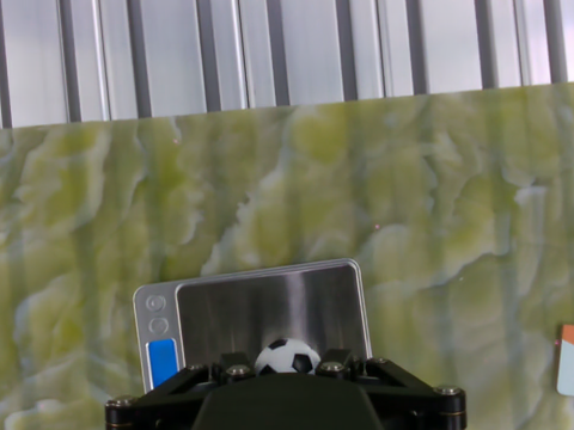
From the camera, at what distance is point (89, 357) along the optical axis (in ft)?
1.02

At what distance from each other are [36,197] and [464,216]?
0.808 feet

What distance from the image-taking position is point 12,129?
0.31 metres

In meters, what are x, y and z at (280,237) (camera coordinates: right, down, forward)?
(-0.004, 0.013, 0.311)

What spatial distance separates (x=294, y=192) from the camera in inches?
12.28

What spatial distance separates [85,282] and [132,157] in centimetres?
7.7

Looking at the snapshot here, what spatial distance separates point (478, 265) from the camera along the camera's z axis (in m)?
0.31

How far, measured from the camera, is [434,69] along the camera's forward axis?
0.32 meters

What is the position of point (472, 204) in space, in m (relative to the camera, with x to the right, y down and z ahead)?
(0.108, -0.006, 0.313)

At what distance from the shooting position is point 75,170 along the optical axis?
12.27 inches

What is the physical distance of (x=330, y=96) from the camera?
31.5 centimetres

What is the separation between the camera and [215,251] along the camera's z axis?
31.1cm

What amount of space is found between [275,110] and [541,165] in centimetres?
15.7

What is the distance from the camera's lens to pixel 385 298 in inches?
12.24

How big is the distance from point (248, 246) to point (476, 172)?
0.14m

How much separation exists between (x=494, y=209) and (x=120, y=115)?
223 mm

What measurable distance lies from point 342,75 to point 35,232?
198 millimetres

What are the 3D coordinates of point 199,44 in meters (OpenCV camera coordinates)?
(-0.051, -0.098, 0.315)
